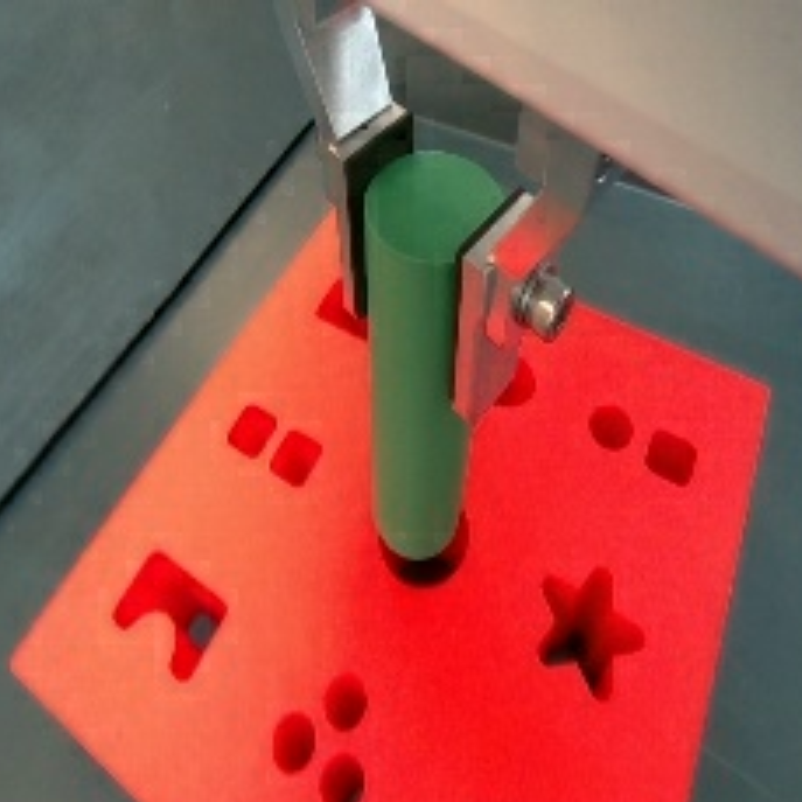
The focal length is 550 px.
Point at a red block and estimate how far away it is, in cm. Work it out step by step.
Location: (239, 646)
Endpoints: (119, 506), (709, 697)
Size in pixels = √((709 - 119)² + (697 - 506)²) = 620 px
True size ≈ 23.1 cm
Distance = focal length × true size / size in pixels = 550 × 23.1 / 620 = 20.5 cm
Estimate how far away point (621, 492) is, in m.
0.215
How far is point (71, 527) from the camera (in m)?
0.282
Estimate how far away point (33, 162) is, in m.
0.317
